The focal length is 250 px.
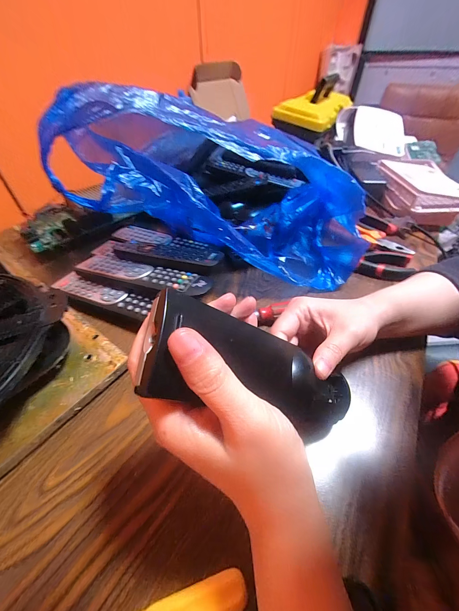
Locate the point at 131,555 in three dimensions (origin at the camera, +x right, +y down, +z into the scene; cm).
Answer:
(-6.8, 17.3, 17.2)

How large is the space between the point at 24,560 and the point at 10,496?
0.152 ft

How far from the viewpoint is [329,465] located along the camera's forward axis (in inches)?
8.31

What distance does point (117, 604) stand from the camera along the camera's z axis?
155 millimetres

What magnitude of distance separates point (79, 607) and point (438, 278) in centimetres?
40.8

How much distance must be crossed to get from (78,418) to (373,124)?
85.9cm

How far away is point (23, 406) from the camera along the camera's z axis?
0.24 metres

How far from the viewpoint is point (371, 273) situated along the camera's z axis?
0.37 m

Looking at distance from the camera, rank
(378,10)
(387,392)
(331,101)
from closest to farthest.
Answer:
(387,392)
(331,101)
(378,10)

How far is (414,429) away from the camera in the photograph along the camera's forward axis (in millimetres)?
226

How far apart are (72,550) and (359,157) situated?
2.472 ft

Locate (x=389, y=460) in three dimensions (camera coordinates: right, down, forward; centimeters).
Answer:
(13.5, 13.1, 21.1)

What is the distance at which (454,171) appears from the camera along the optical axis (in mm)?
1067

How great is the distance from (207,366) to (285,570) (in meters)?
0.09

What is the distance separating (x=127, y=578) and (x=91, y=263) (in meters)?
0.32

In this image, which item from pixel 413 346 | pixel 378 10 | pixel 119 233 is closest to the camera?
pixel 413 346

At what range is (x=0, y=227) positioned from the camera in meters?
0.49

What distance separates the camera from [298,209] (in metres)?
0.38

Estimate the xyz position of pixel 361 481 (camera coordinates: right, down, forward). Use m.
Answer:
(0.106, 0.142, 0.202)

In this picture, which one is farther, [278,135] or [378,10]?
[378,10]

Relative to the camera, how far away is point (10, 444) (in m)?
0.21

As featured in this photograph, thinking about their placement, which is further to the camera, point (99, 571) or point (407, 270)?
point (407, 270)

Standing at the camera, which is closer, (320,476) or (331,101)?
(320,476)
